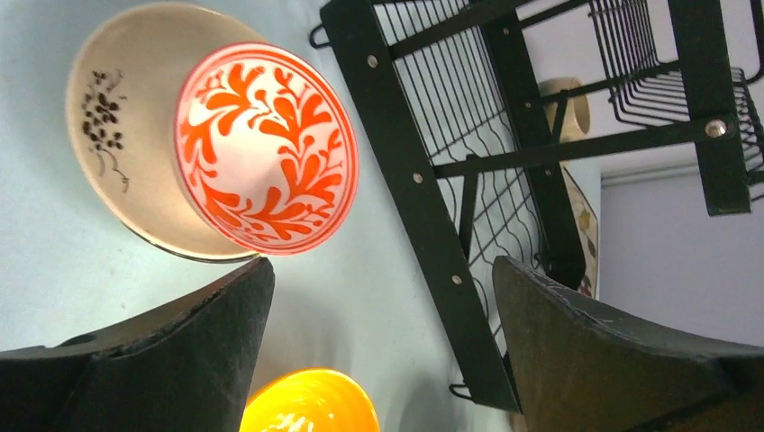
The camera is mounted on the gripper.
<question>Sweeping sideways from the photo's centre, which direction gets you to the edge without ever passing the red-patterned bowl at column 266, row 152, left or right?</question>
<answer>right</answer>
<question>Pulling the tan bowl at column 141, row 53 to centre it in the picture: is the leading edge its left or right side?</question>
<answer>right</answer>
<question>If the image were mistakenly rotated a full 360 degrees, which side of centre would the red-patterned bowl at column 266, row 152 land on, left or right?</question>
<answer>left</answer>
<question>Dragging the tan bowl at column 141, row 53 to the left in the image: away from the centre or toward the centre?</question>
<answer>away from the centre</answer>
